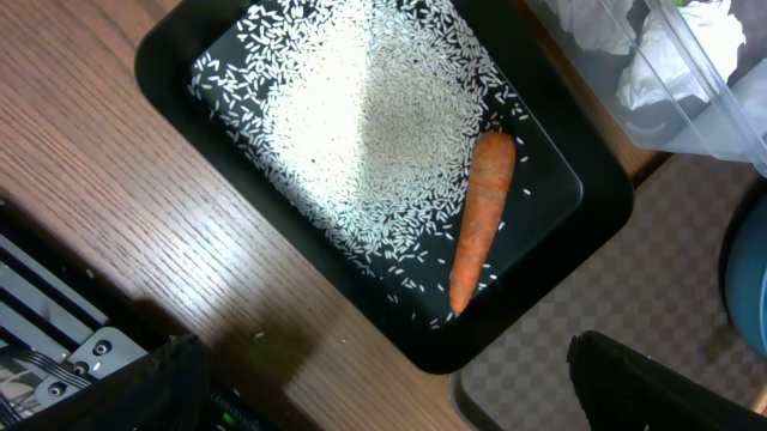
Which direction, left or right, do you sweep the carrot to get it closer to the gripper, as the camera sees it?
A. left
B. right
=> A
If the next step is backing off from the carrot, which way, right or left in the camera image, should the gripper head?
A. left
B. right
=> A
